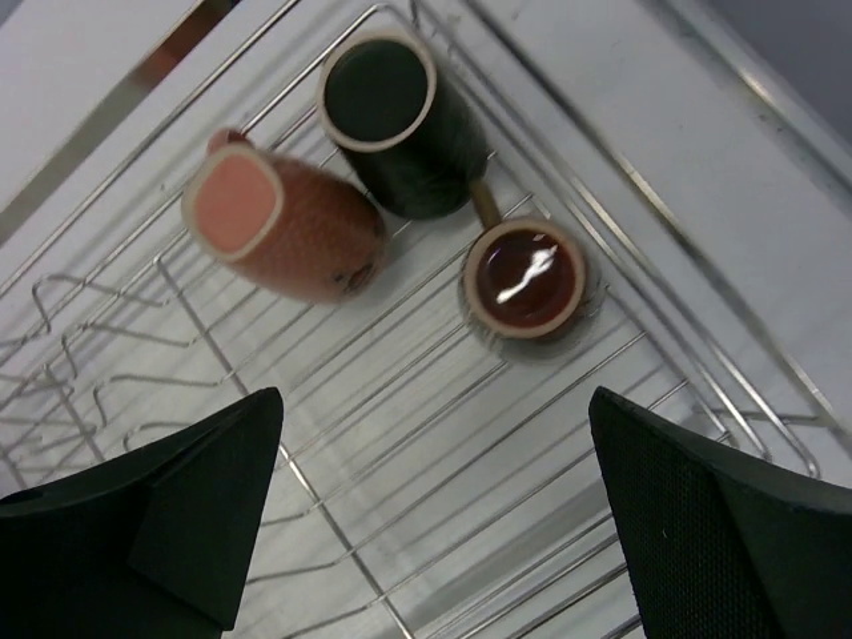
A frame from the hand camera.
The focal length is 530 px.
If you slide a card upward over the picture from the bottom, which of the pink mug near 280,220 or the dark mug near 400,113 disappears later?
The dark mug
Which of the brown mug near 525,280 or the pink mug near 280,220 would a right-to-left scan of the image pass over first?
The brown mug
